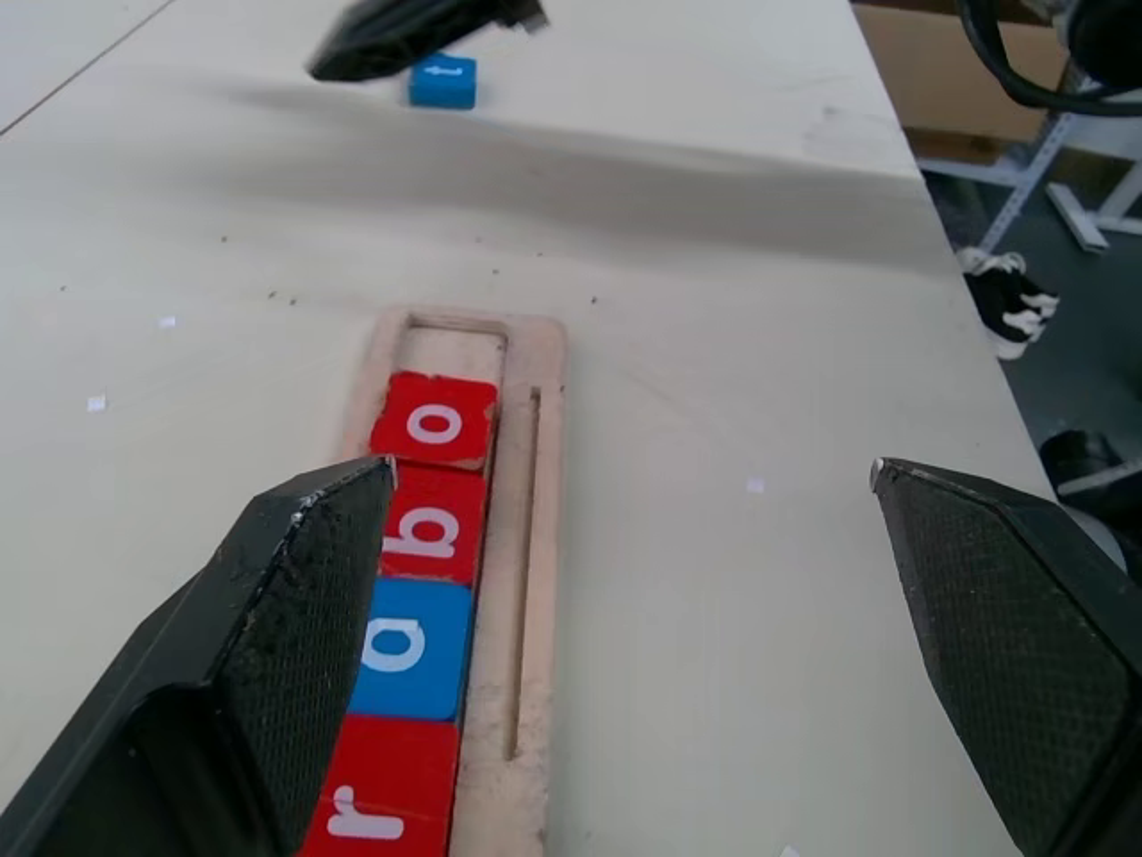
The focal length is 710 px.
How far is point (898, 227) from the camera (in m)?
0.30
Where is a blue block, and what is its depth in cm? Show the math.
Pixel: (439, 81)
Opposite edges: (407, 82), (477, 82)
Apparent size = 477 − 407 = 70 px
Actual size ≈ 3.2 cm
Depth = focal length × actual size / apparent size = 710 × 3.2 / 70 = 32.5 cm
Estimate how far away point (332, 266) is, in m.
0.24
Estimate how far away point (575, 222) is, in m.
0.27
